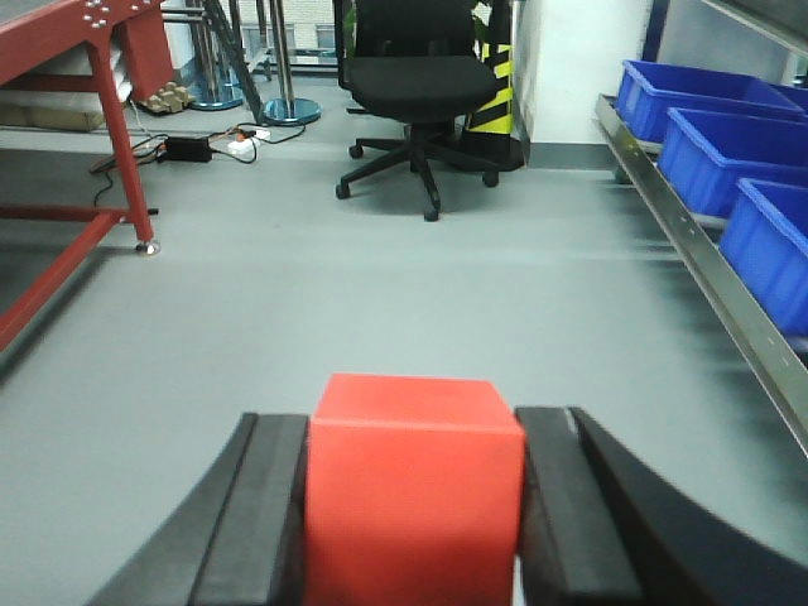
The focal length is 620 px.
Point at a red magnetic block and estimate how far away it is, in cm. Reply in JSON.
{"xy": [413, 476], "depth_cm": 9.2}
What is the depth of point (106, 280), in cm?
187.9
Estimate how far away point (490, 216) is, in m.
2.217
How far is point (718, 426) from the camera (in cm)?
141.1
